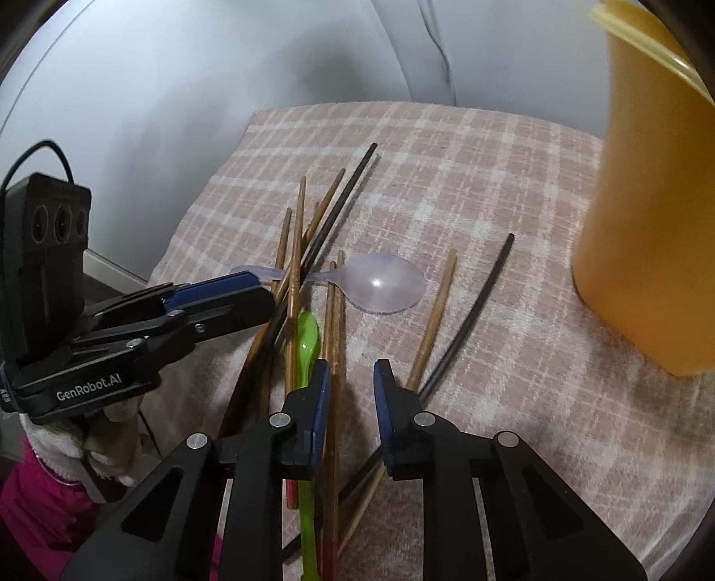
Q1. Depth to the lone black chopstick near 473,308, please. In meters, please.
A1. The depth is 0.131 m.

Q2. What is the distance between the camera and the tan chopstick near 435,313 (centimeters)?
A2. 13.8 cm, roughly.

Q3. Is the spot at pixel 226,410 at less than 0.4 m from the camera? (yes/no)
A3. yes

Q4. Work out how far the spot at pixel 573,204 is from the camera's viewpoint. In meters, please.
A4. It's about 0.127 m away.

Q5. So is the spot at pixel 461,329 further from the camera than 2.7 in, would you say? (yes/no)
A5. yes

